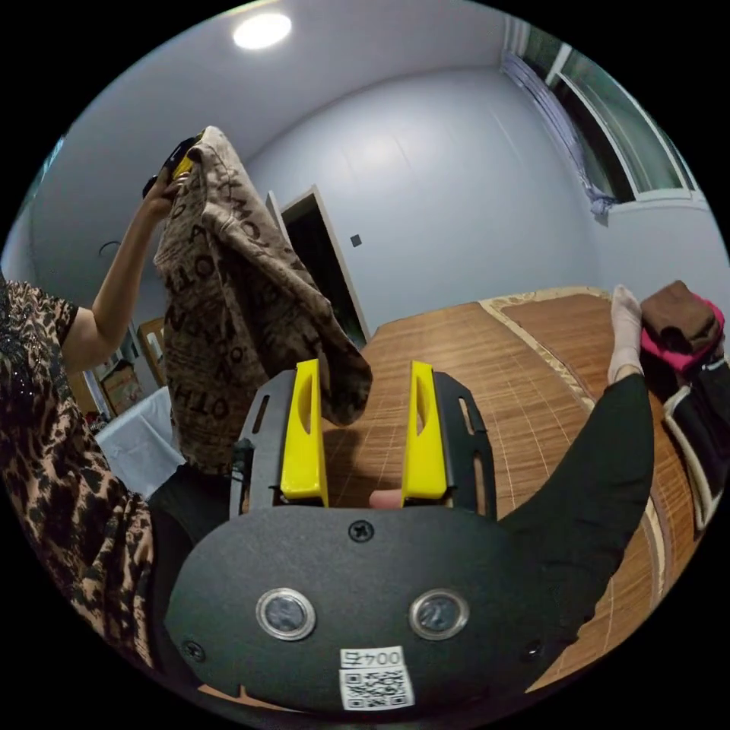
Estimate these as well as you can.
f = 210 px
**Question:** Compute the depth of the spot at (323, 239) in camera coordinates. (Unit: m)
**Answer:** 2.28 meters

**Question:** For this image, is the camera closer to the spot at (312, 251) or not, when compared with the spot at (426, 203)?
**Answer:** no

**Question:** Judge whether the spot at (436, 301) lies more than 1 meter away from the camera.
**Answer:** yes

